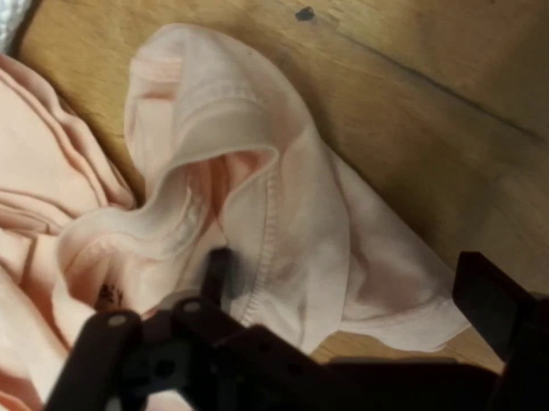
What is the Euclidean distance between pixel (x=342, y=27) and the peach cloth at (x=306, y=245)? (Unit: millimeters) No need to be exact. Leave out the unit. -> 78
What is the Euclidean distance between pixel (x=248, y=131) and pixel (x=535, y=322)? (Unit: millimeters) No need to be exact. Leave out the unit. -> 94
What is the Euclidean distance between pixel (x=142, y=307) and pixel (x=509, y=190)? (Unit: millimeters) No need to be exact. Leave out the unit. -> 145
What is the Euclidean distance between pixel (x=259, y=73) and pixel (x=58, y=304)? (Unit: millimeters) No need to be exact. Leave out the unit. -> 112
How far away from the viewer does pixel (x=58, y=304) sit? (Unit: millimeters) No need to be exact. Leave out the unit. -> 155
